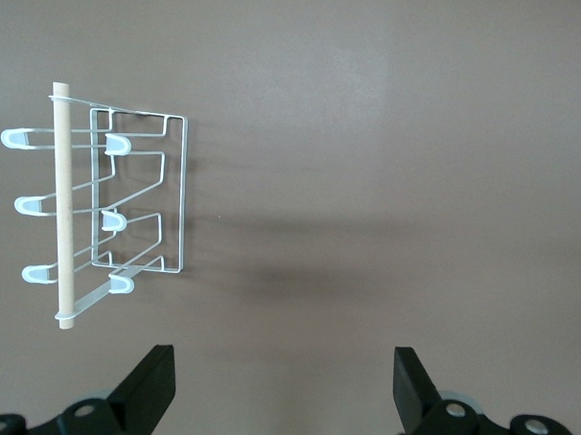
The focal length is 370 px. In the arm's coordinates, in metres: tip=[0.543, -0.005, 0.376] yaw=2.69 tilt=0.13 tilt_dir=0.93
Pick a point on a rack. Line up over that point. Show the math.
Rack: pixel (111, 143)
Spot straight below the gripper: (308, 199)
Gap right in the image ≈ -0.192 m
Gap up in the image ≈ 0.088 m
Image right, in the arm's axes = (cos(yaw), sin(yaw)) = (cos(2.69), sin(2.69)) = (-0.900, 0.436)
Image up, in the arm's axes = (-sin(yaw), cos(yaw)) = (-0.436, -0.900)
Move = gap right × image right + gap up × image up = -0.192 × (-0.900, 0.436) + 0.088 × (-0.436, -0.900) = (0.134, -0.163) m
New position = tip + move = (0.543, -0.005) + (0.134, -0.163) = (0.677, -0.168) m
Length of the move = √(0.134² + (-0.163)²) = 0.211 m
Lined up before the move (within 0.02 m)? 0.211 ≥ 0.02, so no
